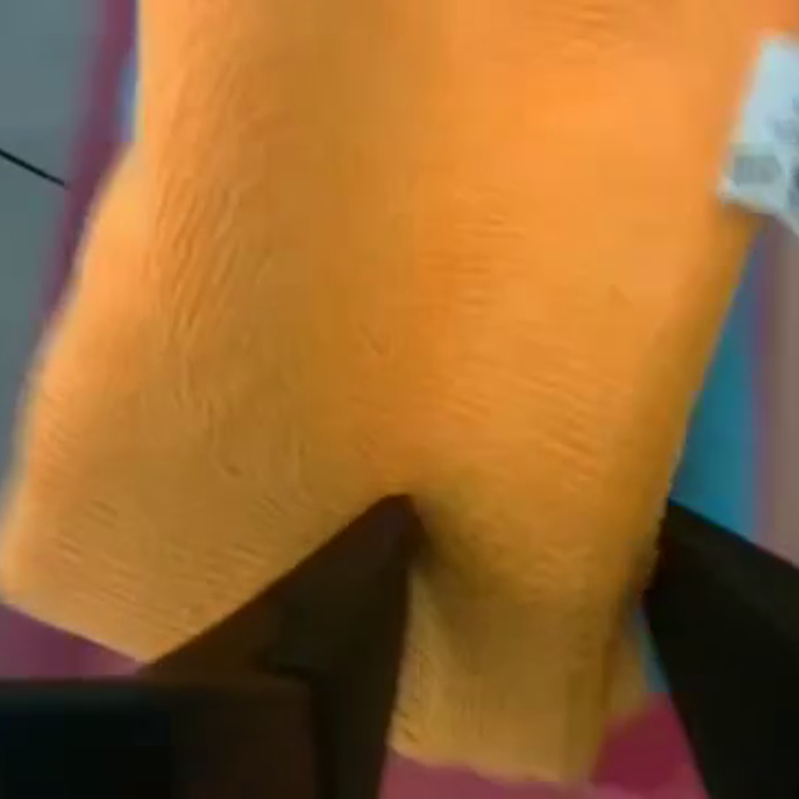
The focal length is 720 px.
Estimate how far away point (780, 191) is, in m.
0.084
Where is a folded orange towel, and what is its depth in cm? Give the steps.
Location: (409, 311)
Endpoints: (88, 235), (691, 400)
Size in pixels = sqrt((691 - 88)^2 + (400 - 235)^2) = 625 px
True size ≈ 8.5 cm
Depth = focal length * true size / size in pixels = 720 * 8.5 / 625 = 9.8 cm
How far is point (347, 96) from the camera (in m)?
0.096
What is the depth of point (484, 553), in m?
0.095
